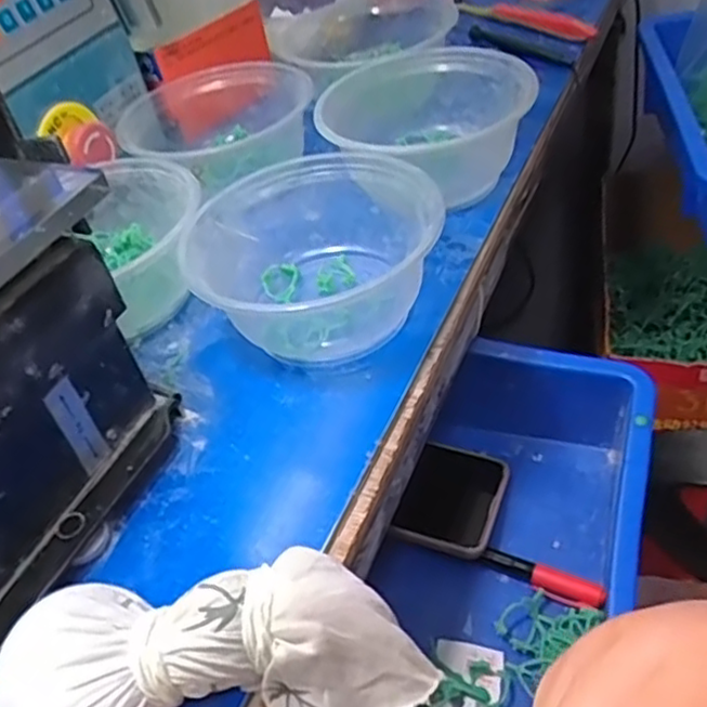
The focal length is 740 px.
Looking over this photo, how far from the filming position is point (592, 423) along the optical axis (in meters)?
0.471

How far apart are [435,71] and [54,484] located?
0.355 m

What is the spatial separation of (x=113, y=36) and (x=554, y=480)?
420 millimetres

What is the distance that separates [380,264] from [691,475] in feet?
0.810

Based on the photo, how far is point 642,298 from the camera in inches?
28.23

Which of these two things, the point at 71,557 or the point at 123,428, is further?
the point at 123,428

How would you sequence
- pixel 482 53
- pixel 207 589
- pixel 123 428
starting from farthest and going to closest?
pixel 482 53, pixel 123 428, pixel 207 589

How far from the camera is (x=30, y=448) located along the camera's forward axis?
0.981 ft

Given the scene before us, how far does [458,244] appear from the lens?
1.443ft

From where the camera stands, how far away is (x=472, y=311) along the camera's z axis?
1.457ft

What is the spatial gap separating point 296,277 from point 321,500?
0.491 ft

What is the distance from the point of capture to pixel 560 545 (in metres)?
0.446

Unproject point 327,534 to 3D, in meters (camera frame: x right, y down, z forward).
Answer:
(-0.011, 0.077, 0.314)

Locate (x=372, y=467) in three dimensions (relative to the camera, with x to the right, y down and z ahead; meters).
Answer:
(0.009, 0.052, 0.338)

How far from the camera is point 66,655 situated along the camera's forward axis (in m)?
0.244

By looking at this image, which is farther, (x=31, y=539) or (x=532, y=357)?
(x=532, y=357)

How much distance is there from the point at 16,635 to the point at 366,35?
0.553m

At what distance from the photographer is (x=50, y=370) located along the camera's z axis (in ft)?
0.976

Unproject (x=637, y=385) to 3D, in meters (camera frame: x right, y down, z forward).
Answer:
(0.166, 0.019, 0.430)

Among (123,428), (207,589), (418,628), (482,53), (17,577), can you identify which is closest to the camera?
(207,589)

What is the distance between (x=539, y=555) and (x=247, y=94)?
0.388 m

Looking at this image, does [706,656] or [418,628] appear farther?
[418,628]

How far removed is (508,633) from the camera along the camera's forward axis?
16.08 inches
